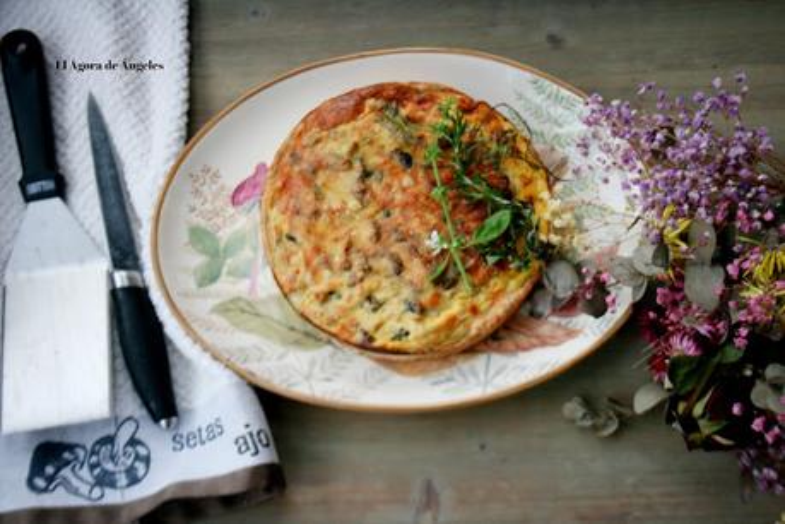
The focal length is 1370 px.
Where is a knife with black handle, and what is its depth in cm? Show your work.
Position in the image: (129, 285)
Edges: (91, 96), (166, 428)
Size in the image = √((166 - 91)² + (428 - 96)²) = 340 px
Physical size ≈ 23.9 cm
Distance from the camera = focal length · physical size / size in the image = 1370 · 23.9 / 340 = 96.3 cm
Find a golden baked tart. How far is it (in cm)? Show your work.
Position in the image: (406, 220)
Edges: (265, 206), (543, 230)
Size in the image = √((543 - 265)² + (230 - 206)²) = 279 px
Physical size ≈ 18.9 cm
Distance from the camera = focal length · physical size / size in the image = 1370 · 18.9 / 279 = 92.8 cm
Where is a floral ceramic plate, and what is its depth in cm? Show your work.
Position in the image: (248, 290)
Edges: (153, 259), (628, 221)
Size in the image = √((628 - 153)² + (259 - 221)²) = 477 px
Physical size ≈ 33.8 cm
Distance from the camera = focal length · physical size / size in the image = 1370 · 33.8 / 477 = 97.1 cm
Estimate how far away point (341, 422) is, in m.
0.972
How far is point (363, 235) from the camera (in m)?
0.931
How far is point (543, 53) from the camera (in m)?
1.027
